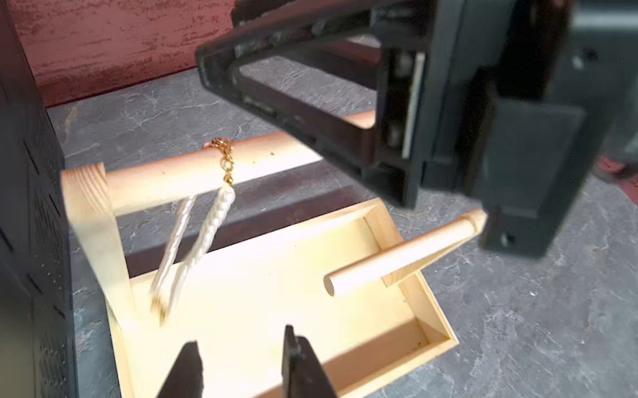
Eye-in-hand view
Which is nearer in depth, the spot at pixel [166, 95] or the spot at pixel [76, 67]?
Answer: The spot at pixel [76, 67].
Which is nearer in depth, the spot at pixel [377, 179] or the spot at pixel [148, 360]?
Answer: The spot at pixel [377, 179].
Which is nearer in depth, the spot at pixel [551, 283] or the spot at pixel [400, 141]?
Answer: The spot at pixel [400, 141].
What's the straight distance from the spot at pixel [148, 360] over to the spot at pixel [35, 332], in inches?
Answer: 6 inches.
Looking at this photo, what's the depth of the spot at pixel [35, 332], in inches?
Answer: 7 inches.
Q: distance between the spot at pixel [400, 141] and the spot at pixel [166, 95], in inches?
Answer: 16 inches.
